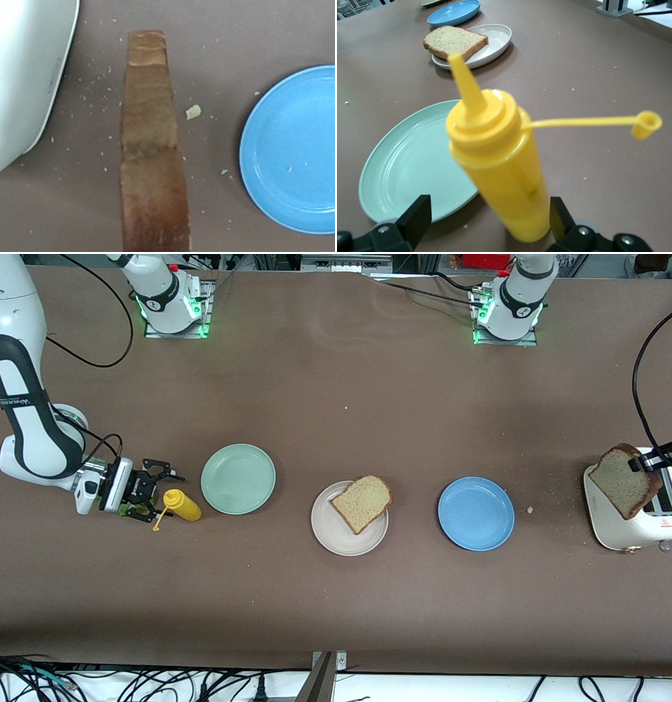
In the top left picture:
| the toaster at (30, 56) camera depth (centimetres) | 38 |
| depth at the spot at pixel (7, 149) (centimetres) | 42 |
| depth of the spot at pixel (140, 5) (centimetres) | 50 |
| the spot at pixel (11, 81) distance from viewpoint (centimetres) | 37 |
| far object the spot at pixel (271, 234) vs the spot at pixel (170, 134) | spot at pixel (271, 234) |
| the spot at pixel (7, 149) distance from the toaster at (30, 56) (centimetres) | 9 |
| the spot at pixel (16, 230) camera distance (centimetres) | 57 |
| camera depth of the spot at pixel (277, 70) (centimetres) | 51 |
